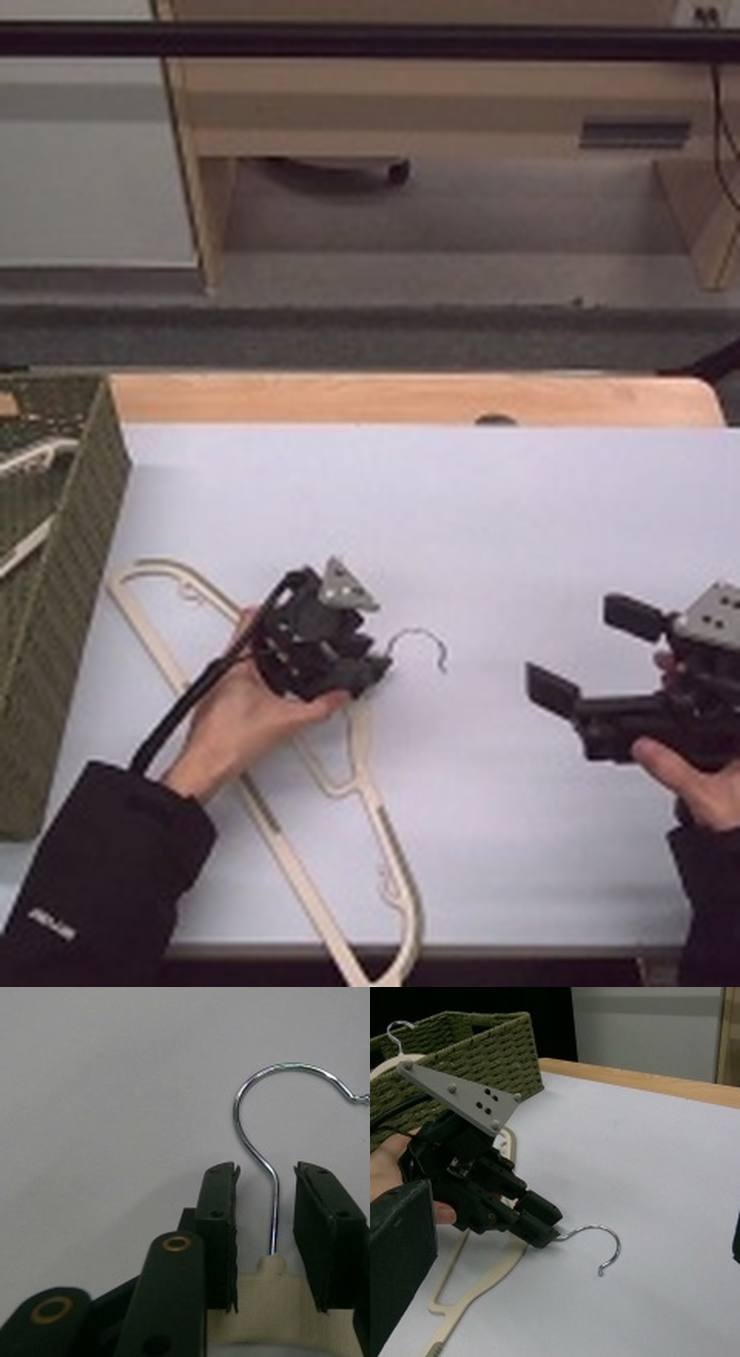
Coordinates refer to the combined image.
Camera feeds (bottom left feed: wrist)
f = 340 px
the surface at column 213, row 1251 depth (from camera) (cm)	6.9
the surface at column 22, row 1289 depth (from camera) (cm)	10.8
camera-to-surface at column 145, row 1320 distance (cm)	4.9
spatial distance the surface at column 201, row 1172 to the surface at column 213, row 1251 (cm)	5.0
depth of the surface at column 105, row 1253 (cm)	11.0
